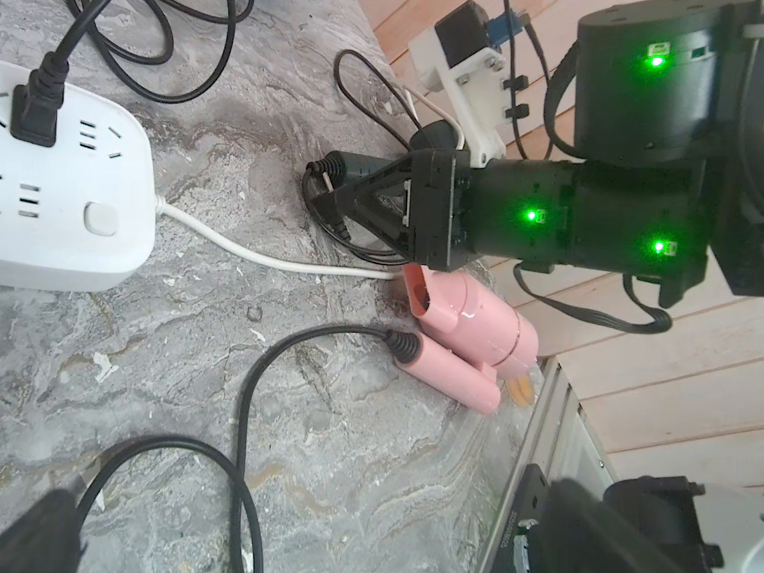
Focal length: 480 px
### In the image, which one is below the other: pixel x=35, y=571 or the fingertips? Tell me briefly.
Pixel x=35, y=571 appears below the fingertips in the image.

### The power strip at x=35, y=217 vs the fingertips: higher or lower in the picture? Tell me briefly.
The power strip at x=35, y=217 is higher in the picture.

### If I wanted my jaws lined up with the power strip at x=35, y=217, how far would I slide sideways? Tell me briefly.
From here, 121 mm to the left.

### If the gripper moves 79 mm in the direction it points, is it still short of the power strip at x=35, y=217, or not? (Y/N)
Y

